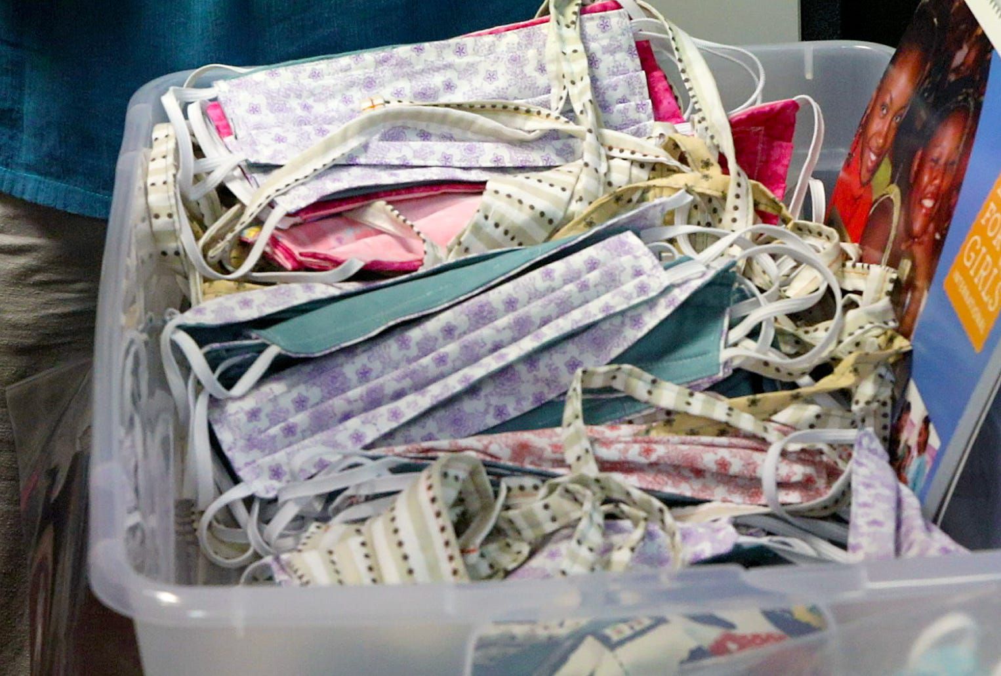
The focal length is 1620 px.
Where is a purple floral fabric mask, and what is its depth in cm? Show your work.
Pixel: (452, 365)
Opposite edges: (228, 453), (705, 268)
Size in the image = sqrt((705 - 228)^2 + (453 - 268)^2) = 512 px
True size ≈ 19.0 cm
Distance = focal length * true size / size in the image = 1620 * 19.0 / 512 = 60.1 cm
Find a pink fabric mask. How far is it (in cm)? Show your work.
Pixel: (654, 461)
Opposite edges: (378, 449), (835, 477)
Size in the image = sqrt((835 - 378)^2 + (477 - 449)^2) = 458 px
True size ≈ 16.5 cm
Distance = focal length * true size / size in the image = 1620 * 16.5 / 458 = 58.4 cm
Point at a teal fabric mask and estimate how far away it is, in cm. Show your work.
Pixel: (658, 359)
Opposite edges: (485, 432), (742, 298)
Size in the image = sqrt((742 - 485)^2 + (432 - 298)^2) = 290 px
True size ≈ 11.0 cm
Distance = focal length * true size / size in the image = 1620 * 11.0 / 290 = 61.4 cm
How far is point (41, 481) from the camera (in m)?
0.683
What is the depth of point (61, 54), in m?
0.700
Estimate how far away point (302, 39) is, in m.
0.742
